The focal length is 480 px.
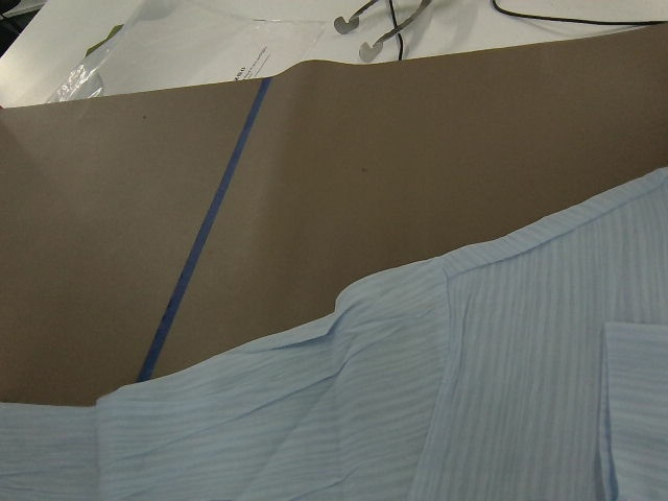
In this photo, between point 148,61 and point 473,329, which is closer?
point 473,329

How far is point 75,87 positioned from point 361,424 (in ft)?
2.15

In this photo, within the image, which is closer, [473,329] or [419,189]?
[473,329]

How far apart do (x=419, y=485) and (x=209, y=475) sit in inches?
4.65

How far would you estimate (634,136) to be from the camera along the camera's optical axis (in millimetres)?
297

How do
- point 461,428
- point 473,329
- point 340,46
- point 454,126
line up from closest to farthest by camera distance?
point 461,428
point 473,329
point 454,126
point 340,46

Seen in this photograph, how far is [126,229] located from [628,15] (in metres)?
0.54

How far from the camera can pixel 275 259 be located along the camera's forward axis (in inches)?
13.34

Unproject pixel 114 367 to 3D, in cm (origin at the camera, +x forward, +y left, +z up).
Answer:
(33.4, 15.3, -8.2)

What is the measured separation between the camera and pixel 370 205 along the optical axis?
0.34 meters

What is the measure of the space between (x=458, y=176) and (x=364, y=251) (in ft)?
0.27

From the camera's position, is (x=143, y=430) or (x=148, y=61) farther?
(x=148, y=61)

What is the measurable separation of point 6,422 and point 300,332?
222 mm

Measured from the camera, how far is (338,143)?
379 mm

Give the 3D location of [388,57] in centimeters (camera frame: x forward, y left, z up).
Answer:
(57.4, -6.3, 22.8)

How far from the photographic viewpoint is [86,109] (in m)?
0.54

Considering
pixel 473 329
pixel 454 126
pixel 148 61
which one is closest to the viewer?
pixel 473 329

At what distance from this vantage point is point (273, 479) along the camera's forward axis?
25.8 centimetres

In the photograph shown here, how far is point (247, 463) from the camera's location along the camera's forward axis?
267 mm

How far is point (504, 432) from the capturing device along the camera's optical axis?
0.23 meters

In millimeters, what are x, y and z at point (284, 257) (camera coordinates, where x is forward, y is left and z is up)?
(337, 36, -6)

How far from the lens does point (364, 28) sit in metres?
0.62

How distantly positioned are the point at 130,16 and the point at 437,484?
2.598ft
